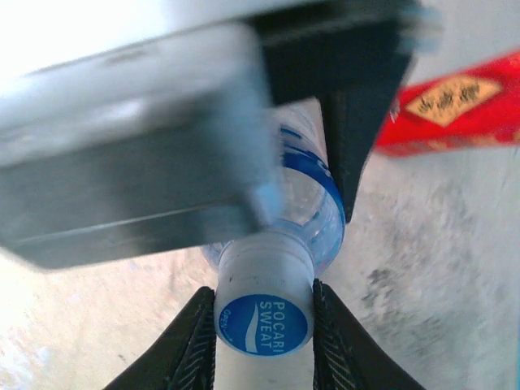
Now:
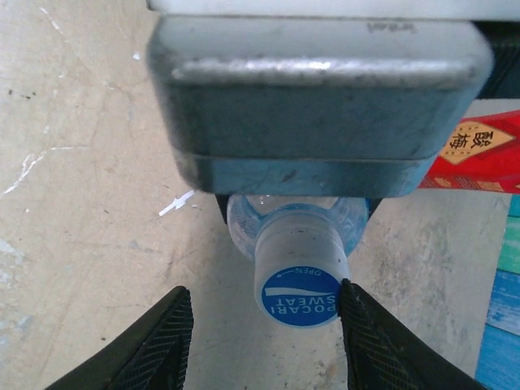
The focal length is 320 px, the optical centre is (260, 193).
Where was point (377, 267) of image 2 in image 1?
[389, 242]
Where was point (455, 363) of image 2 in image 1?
[495, 324]
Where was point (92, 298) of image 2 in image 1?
[102, 321]
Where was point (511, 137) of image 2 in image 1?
[499, 88]
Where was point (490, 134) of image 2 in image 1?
[476, 88]
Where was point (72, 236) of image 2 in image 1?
[72, 267]
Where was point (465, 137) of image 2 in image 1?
[451, 96]
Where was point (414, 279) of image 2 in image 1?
[434, 247]
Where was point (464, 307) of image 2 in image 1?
[496, 266]
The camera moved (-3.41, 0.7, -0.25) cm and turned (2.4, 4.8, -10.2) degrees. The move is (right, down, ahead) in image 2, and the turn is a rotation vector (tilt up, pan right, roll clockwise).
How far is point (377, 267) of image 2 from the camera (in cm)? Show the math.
Same point in image 1: (389, 242)
Lens distortion: small
With the camera's turn undone = (389, 242) rotated by (-2.4, -4.8, 10.2) degrees = (348, 274)
Parallax in x = 348 - 377 = -29 px
Pixels from centre = 348 - 260 = 88 px
Depth = (focal length × move right - pixels from centre × move ahead) / parallax = (320 × (-3.41) - 88 × (-0.25)) / (-29) = (-1091.2 - (-22)) / (-29) = -1069.2 / (-29) = 36.9 cm
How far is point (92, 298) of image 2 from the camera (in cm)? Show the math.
Same point in image 1: (102, 321)
Lens distortion: small
With the camera's turn undone = (102, 321) rotated by (-2.4, -4.8, 10.2) degrees = (41, 309)
Parallax in x = 41 - 92 = -51 px
Pixels from centre = 41 - 260 = -219 px
Depth = (focal length × move right - pixels from centre × move ahead) / parallax = (320 × (-3.41) - (-219) × (-0.25)) / (-51) = (-1091.2 - 54.75) / (-51) = -1145.95 / (-51) = 22.5 cm
